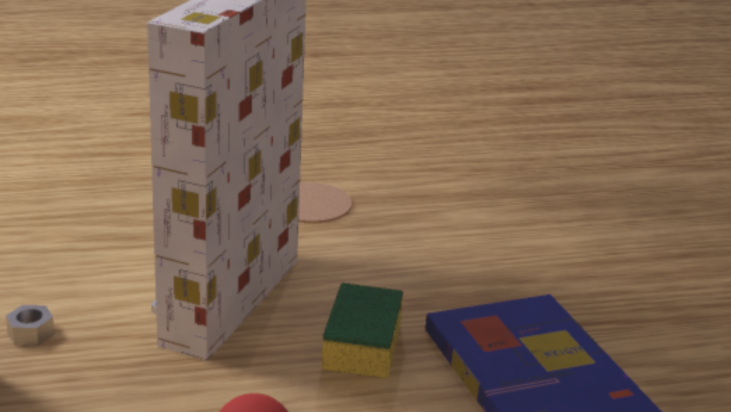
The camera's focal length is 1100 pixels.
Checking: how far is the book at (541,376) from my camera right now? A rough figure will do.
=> 39 in.
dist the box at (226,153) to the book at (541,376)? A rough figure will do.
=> 14 in.
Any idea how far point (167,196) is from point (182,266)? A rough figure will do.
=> 3 in.
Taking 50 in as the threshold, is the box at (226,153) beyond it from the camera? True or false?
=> False.
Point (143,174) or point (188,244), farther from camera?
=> Point (143,174).
